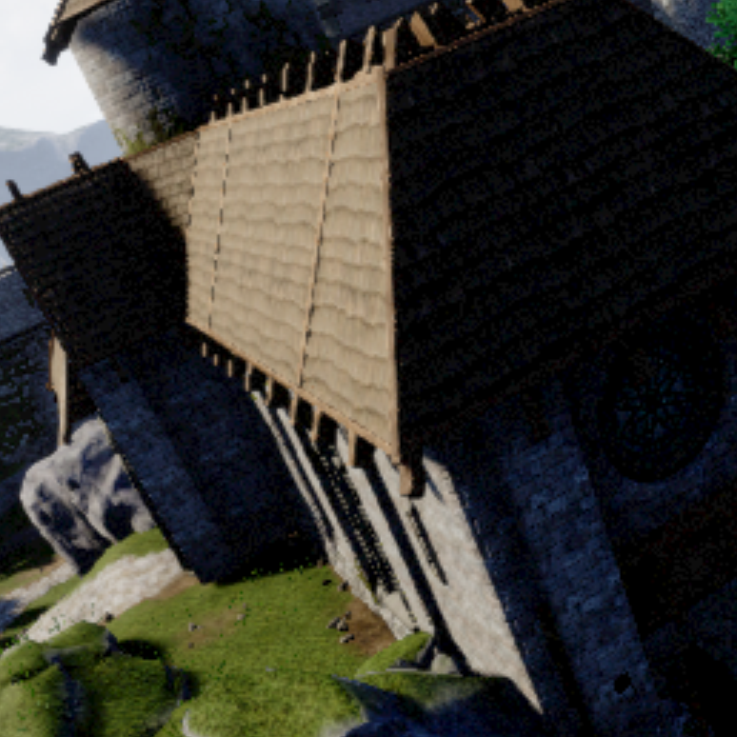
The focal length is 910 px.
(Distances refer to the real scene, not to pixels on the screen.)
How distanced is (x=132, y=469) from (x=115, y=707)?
6.72m

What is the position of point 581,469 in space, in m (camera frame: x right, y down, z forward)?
(2.50, 1.22, 10.42)

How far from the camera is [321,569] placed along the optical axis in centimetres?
2032

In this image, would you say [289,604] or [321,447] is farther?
[289,604]

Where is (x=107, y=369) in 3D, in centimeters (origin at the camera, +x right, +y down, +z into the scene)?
(-547, 21, 2025)

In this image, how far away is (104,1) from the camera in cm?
2016

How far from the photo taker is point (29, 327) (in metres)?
46.6

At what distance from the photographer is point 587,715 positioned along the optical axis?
37.0 ft

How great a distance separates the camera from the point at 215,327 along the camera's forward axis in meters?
17.6

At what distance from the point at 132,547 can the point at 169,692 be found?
9602mm

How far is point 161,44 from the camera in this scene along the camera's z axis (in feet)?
67.1

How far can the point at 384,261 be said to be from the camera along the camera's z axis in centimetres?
999

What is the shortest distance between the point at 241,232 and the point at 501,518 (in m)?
7.91

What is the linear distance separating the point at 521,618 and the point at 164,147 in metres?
14.1

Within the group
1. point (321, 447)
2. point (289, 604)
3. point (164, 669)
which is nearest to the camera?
point (321, 447)

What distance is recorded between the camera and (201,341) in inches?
796

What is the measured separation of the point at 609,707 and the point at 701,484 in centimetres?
316

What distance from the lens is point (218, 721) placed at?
11.0 m

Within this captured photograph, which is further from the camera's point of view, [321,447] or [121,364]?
[121,364]

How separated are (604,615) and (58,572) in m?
31.4

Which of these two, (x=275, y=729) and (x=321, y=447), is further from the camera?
(x=321, y=447)

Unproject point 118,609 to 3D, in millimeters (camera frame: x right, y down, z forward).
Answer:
(-6207, 6168, 22820)

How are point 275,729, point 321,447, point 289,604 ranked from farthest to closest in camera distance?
point 289,604 → point 321,447 → point 275,729
